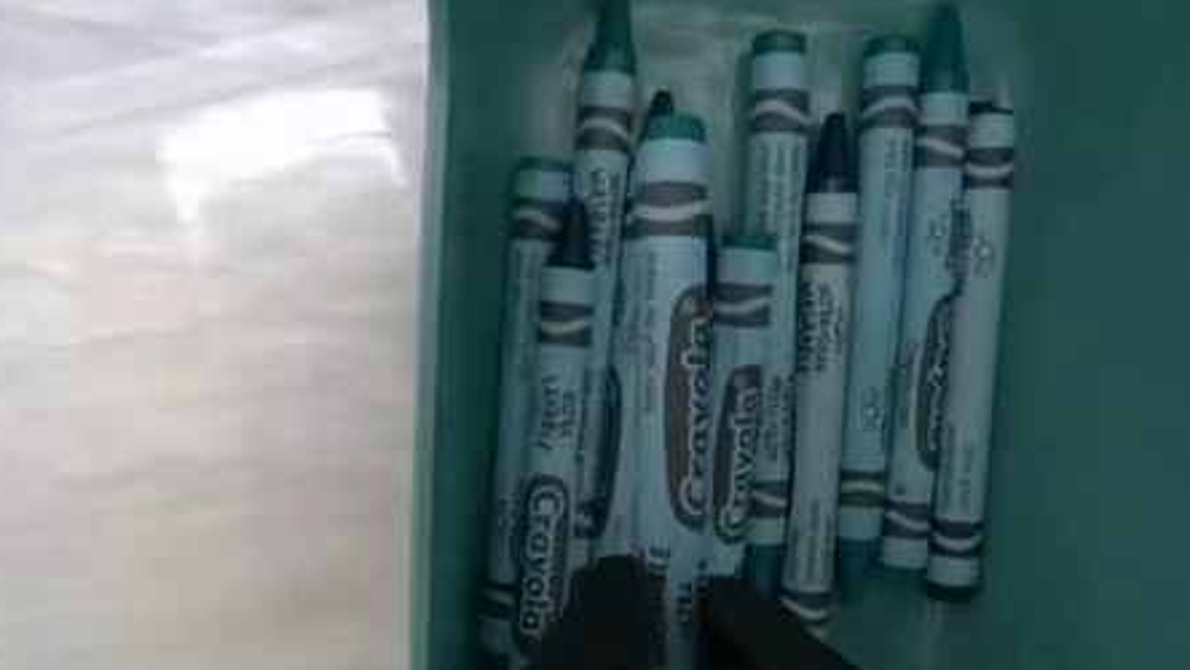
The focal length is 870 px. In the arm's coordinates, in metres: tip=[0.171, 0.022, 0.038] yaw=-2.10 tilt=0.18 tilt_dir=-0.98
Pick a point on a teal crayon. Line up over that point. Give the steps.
Teal crayon: at (663, 489)
Going straight down, the gripper lands at: (632, 515)
Error right in the picture ≈ 0.001 m
Error up in the picture ≈ 0.012 m
Picture right, in the arm's axes = (cos(yaw), sin(yaw)) = (cos(-2.10), sin(-2.10)) = (-0.505, -0.863)
Picture up, in the arm's axes = (-sin(yaw), cos(yaw)) = (0.863, -0.505)
Move = error right * picture right + error up * picture up = 0.001 * (-0.505, -0.863) + 0.012 * (0.863, -0.505) = (0.010, -0.007) m
New position = tip + move = (0.171, 0.022) + (0.010, -0.007) = (0.181, 0.015) m
Distance to move = sqrt(0.010^2 + (-0.007)^2) = 0.012 m
Lined up to begin with (within 0.02 m)? 0.012 < 0.02, so yes
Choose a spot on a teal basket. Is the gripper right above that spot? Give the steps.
Teal basket: at (1121, 381)
Going straight down, the gripper lands at: (632, 515)
Error right in the picture ≈ 0.066 m
Error up in the picture ≈ 0.027 m
Picture right, in the arm's axes = (cos(yaw), sin(yaw)) = (cos(-2.10), sin(-2.10)) = (-0.505, -0.863)
Picture up, in the arm's axes = (-sin(yaw), cos(yaw)) = (0.863, -0.505)
Move = error right * picture right + error up * picture up = 0.066 * (-0.505, -0.863) + 0.027 * (0.863, -0.505) = (-0.010, -0.071) m
New position = tip + move = (0.171, 0.022) + (-0.010, -0.071) = (0.161, -0.049) m
Distance to move = sqrt((-0.010)^2 + (-0.071)^2) = 0.072 m
Lined up (within 0.02 m)? 0.072 >= 0.02, so no
